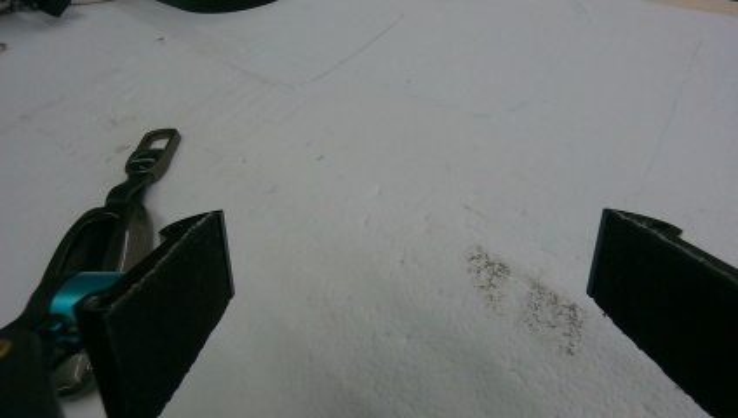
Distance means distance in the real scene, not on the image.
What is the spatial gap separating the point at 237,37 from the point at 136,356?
310 mm

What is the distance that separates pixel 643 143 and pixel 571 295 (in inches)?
4.19

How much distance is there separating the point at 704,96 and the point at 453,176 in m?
0.161

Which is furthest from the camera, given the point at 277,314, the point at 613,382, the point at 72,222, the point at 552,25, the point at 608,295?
the point at 552,25

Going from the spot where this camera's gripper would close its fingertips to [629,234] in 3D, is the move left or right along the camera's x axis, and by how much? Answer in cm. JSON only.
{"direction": "right", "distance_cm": 4.5}

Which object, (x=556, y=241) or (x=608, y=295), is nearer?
(x=608, y=295)

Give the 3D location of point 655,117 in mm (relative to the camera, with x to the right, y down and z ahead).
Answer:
(161, -51, 211)

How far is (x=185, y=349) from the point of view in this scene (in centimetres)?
7.4

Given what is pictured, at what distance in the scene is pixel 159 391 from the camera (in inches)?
2.60

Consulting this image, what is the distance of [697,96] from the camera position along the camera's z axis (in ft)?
0.720

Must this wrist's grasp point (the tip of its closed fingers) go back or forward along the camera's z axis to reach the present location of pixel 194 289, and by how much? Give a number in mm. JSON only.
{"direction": "back", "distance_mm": 34}

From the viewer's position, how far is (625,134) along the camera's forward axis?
204 millimetres

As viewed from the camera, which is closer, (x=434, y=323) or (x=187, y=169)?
(x=434, y=323)

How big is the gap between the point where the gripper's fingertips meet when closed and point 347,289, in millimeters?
58

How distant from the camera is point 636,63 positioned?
9.66 inches

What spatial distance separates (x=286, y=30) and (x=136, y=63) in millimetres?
122

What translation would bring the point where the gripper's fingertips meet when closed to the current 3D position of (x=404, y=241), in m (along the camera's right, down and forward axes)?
(0.008, 0.008, 0.060)

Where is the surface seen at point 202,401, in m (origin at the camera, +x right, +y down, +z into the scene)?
(-0.060, 0.070, 0.136)

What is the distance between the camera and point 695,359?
66mm

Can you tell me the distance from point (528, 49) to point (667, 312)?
0.243 meters

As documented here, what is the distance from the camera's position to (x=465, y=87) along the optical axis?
243 millimetres

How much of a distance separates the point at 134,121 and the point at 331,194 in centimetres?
15.6

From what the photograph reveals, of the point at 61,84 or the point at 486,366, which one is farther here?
the point at 61,84

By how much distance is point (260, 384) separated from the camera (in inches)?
5.44

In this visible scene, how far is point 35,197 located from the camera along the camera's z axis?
0.211m

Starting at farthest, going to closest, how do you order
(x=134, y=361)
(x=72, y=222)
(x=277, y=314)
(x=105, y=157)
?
(x=105, y=157)
(x=72, y=222)
(x=277, y=314)
(x=134, y=361)

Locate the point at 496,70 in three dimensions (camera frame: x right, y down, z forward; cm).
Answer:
(8.6, -9.2, 25.3)
